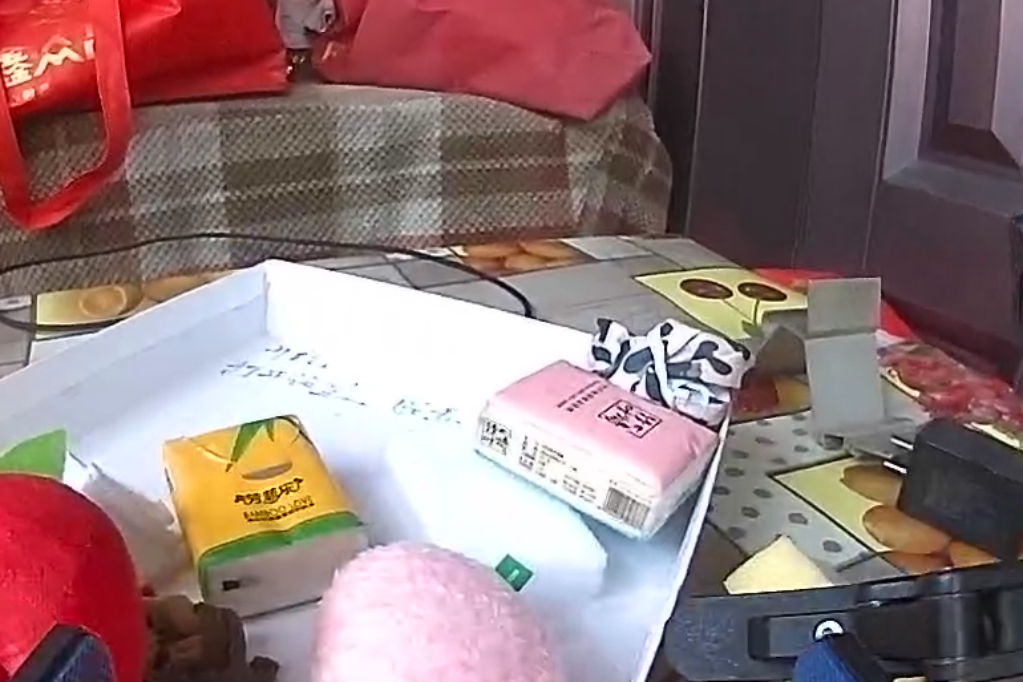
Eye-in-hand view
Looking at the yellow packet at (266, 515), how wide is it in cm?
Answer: 5.1
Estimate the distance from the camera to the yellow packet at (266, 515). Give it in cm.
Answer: 24.3
